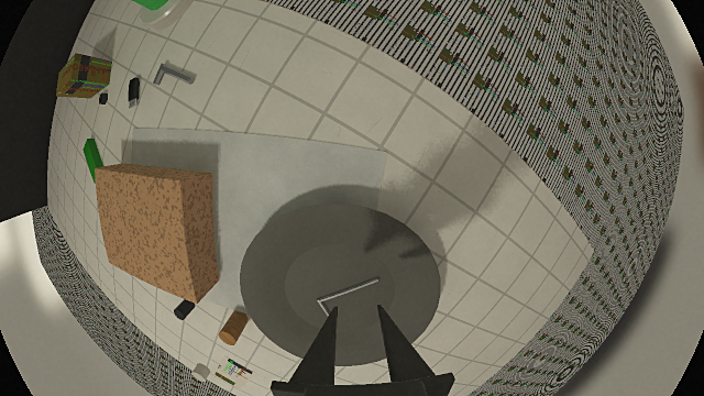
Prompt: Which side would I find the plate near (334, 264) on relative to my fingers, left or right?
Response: left

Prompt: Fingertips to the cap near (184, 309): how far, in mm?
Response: 227 millimetres

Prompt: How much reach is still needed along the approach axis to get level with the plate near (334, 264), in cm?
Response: 5.5 centimetres

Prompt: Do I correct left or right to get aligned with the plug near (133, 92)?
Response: left

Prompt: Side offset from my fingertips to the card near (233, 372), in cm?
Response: left: 19.1 centimetres

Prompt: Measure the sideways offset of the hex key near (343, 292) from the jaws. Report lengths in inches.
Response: left: 0.4 inches

